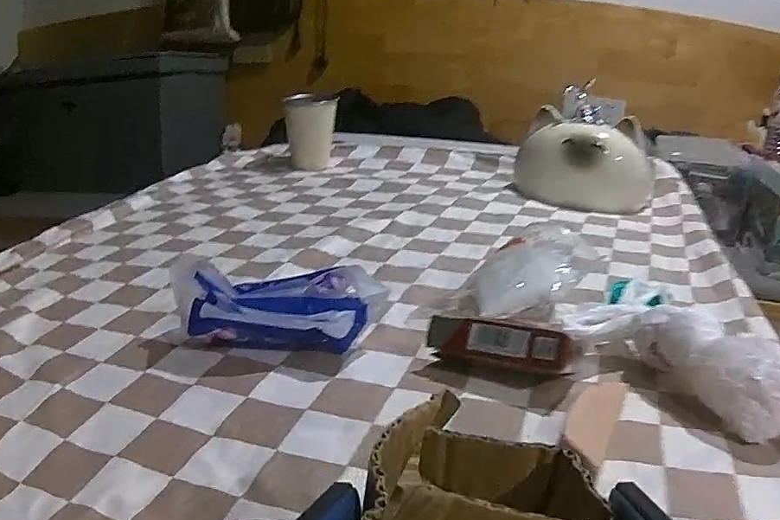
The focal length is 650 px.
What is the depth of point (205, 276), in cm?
37.6
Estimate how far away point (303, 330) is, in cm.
38.9
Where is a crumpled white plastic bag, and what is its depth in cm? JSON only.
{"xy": [710, 361], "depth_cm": 35.6}
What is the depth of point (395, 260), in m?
0.579
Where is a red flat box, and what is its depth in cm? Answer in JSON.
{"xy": [500, 342], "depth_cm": 38.0}
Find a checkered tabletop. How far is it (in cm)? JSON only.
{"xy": [10, 391], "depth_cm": 32.5}
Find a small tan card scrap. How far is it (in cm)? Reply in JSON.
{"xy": [593, 417], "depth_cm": 34.4}
